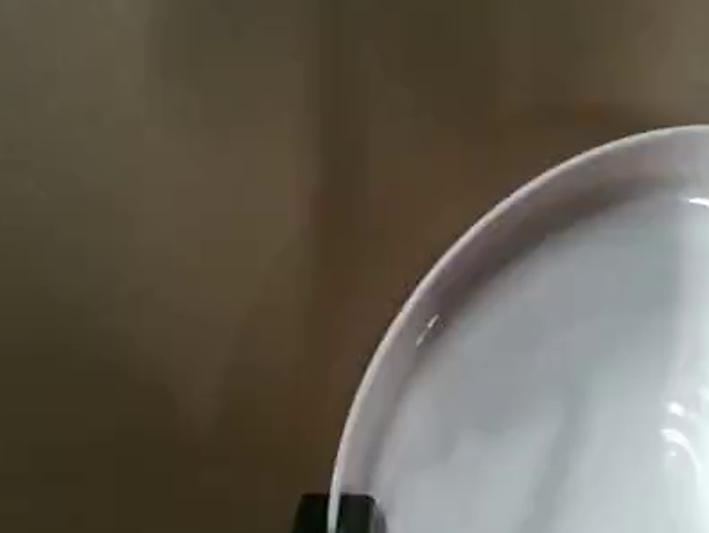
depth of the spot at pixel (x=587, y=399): 16.7cm
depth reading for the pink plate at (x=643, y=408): 17.1cm
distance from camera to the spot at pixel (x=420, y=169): 15.7cm
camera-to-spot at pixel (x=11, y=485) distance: 14.3cm
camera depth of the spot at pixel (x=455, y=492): 16.0cm
